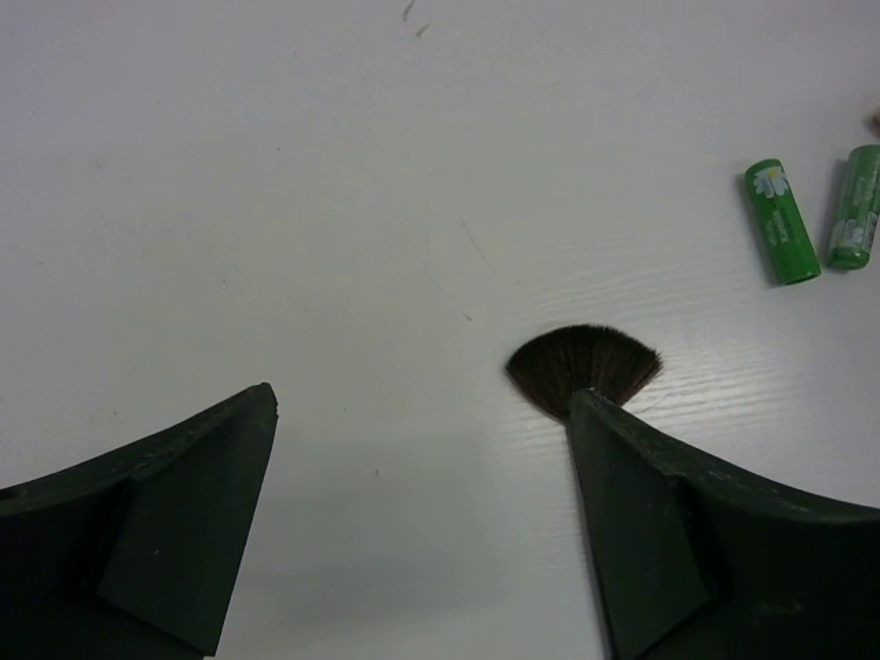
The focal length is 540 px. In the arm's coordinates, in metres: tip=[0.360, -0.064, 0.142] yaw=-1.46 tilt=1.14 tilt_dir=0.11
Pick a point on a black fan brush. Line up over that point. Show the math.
Black fan brush: pixel (585, 365)
Spot straight below the gripper: (434, 434)
Gap right in the picture ≈ 0.078 m
Gap up in the picture ≈ 0.034 m
Picture right, in the arm's axes = (cos(yaw), sin(yaw)) = (cos(-1.46), sin(-1.46)) = (0.111, -0.994)
Picture up, in the arm's axes = (-sin(yaw), cos(yaw)) = (0.994, 0.111)
Move = gap right × picture right + gap up × picture up = 0.078 × (0.111, -0.994) + 0.034 × (0.994, 0.111) = (0.042, -0.074) m
Target = tip + move = (0.360, -0.064) + (0.042, -0.074) = (0.402, -0.138) m
Distance to move = √(0.042² + (-0.074)²) = 0.085 m
Lined up before moving (within 0.02 m)? 0.085 ≥ 0.02, so no
